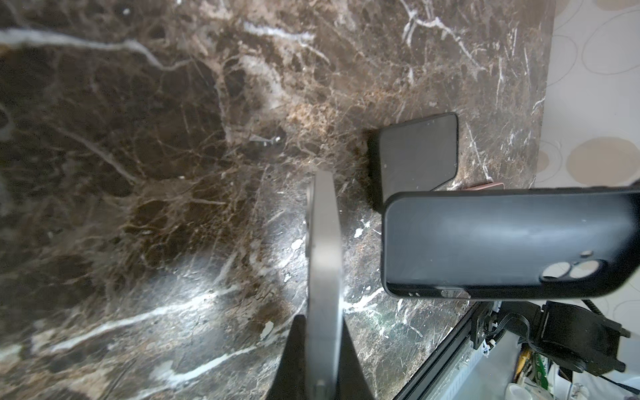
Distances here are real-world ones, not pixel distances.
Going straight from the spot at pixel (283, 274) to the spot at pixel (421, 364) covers 275 mm.
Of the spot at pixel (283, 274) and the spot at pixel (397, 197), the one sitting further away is the spot at pixel (283, 274).
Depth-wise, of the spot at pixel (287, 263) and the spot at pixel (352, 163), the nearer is the spot at pixel (287, 263).
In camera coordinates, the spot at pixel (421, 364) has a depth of 306 mm.
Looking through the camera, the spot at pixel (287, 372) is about 64 mm away.
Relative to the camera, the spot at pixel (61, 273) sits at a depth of 94 mm.
